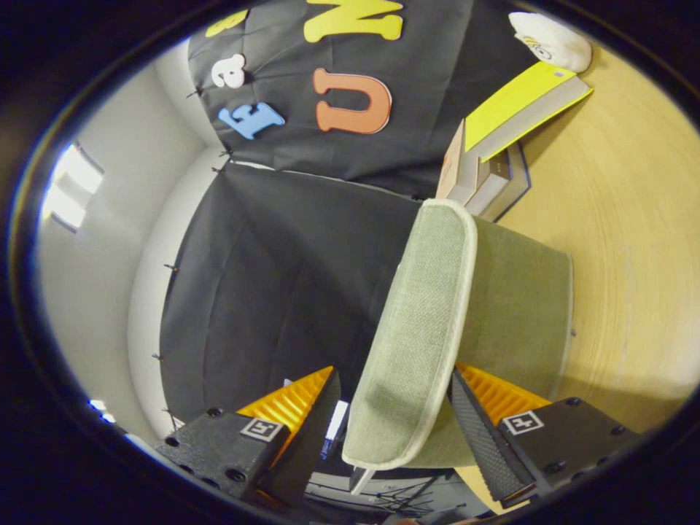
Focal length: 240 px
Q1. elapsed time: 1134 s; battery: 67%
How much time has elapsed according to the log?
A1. The elapsed time is 1134 s.

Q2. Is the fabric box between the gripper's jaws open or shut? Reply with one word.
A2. Shut

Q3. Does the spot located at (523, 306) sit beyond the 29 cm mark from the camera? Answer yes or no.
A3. No.

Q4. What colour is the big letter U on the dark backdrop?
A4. The letter U is orange.

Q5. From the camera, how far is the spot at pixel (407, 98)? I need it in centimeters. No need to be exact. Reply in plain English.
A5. The range from the camera to the spot at pixel (407, 98) is 51 cm.

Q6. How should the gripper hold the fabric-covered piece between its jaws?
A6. Gently, without crushing the fabric

